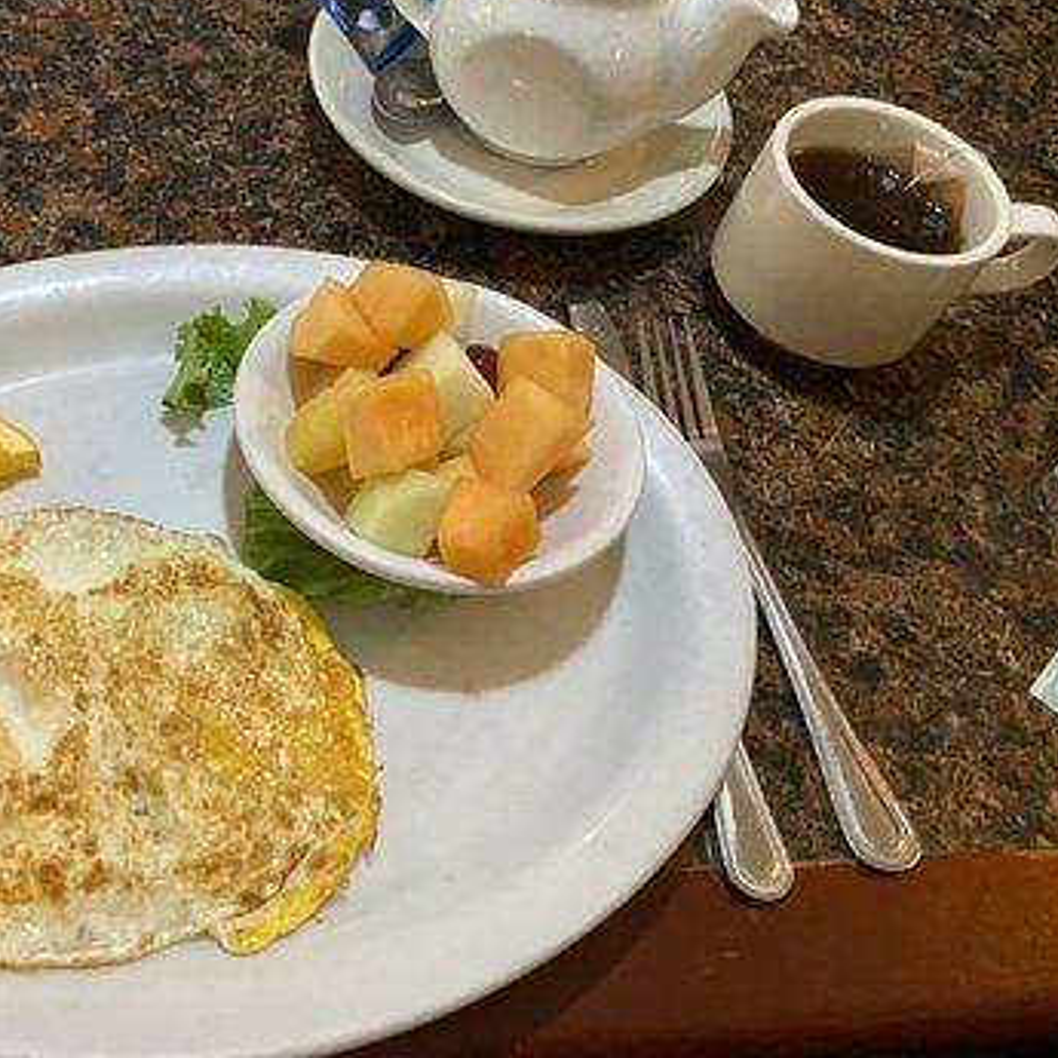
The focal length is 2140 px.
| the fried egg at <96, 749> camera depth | 55.6 cm |
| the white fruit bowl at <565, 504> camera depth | 60.9 cm |
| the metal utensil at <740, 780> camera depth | 58.4 cm |
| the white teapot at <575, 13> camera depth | 68.4 cm |
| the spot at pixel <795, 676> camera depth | 61.2 cm |
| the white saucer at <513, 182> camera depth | 73.9 cm |
